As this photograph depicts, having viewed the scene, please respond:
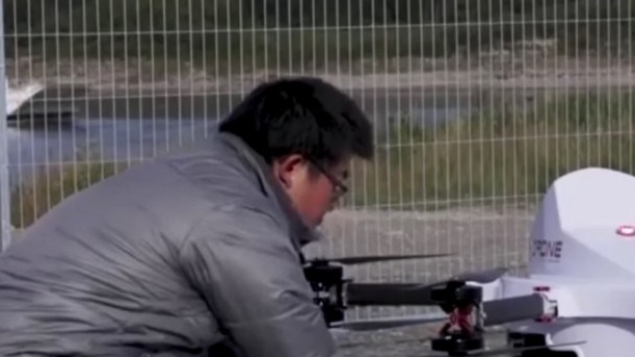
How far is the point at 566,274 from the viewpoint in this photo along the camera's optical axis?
203 inches

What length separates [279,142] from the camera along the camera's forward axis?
13.4 feet

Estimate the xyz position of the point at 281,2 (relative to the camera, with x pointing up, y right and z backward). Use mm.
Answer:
(853, -176, -9651)

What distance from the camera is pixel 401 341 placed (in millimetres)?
9997

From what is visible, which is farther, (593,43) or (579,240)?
(593,43)

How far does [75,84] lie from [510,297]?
434 centimetres

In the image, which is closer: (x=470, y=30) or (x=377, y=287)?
(x=377, y=287)

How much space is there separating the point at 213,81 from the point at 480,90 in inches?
58.2

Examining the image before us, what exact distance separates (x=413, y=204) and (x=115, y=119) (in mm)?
1643

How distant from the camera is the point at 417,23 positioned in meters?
9.93

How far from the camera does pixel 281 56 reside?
31.6 feet

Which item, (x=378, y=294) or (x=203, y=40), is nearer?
(x=378, y=294)

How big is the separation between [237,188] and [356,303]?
1522 millimetres

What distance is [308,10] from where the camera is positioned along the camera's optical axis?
975 cm

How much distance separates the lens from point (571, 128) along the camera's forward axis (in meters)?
10.3

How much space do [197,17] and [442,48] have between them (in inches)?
52.7

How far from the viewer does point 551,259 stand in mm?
5234

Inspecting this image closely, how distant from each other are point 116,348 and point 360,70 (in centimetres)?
600

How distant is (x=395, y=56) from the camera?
32.5 ft

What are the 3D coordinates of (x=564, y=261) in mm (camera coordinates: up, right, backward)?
(-217, 645, -5167)

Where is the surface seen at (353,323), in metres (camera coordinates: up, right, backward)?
(-0.41, 0.10, -5.65)
